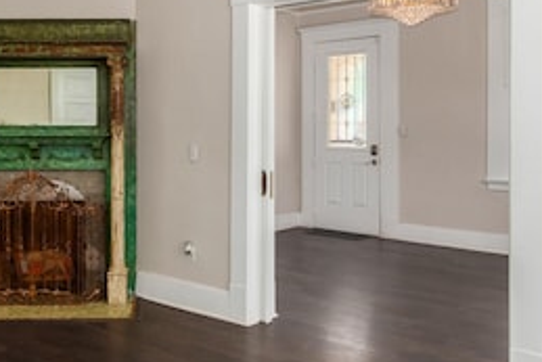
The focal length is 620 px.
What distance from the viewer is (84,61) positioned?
14.2 ft

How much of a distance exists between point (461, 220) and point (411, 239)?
1.97 ft

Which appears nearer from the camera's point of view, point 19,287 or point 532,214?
point 532,214

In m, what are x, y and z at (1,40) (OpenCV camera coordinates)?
(-1.89, -0.98, 4.01)

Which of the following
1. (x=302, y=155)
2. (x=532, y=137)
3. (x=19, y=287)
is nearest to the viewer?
(x=532, y=137)

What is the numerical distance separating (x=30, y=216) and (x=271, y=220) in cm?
171

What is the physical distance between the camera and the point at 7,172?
430cm

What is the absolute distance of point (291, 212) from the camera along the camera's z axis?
808 cm

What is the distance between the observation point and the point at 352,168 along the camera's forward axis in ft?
25.5

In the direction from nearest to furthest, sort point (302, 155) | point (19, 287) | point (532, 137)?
1. point (532, 137)
2. point (19, 287)
3. point (302, 155)

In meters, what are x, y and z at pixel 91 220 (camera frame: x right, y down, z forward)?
(-1.33, 0.28, 4.41)

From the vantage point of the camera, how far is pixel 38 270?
4.30m

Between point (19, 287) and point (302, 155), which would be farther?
point (302, 155)

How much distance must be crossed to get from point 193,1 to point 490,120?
12.6 ft

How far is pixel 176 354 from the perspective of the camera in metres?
3.58

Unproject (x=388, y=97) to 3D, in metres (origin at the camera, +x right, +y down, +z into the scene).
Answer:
(1.32, -1.01, 7.45)

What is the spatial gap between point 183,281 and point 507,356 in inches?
80.3

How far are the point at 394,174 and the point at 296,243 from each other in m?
1.43

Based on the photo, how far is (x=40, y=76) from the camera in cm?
426

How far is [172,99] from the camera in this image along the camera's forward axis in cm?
440

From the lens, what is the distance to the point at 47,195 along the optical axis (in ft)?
14.2

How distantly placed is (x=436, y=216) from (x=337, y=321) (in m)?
3.20
